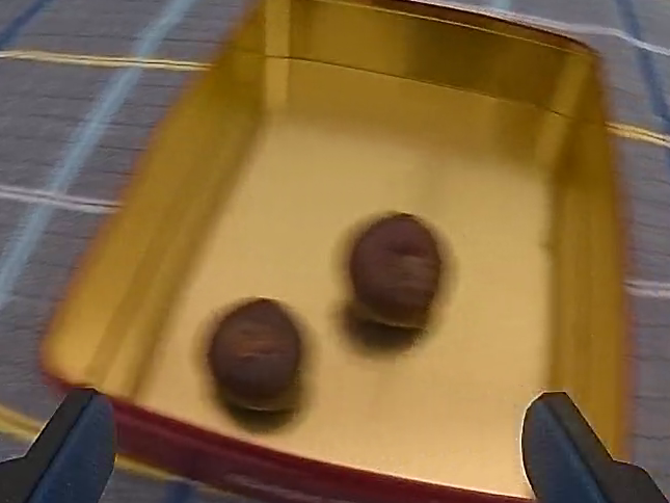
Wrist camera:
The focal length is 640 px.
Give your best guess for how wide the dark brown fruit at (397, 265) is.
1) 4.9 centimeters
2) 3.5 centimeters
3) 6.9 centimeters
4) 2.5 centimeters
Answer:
2) 3.5 centimeters
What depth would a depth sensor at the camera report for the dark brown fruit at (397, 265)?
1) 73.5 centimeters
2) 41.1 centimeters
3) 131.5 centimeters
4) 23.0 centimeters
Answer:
4) 23.0 centimeters
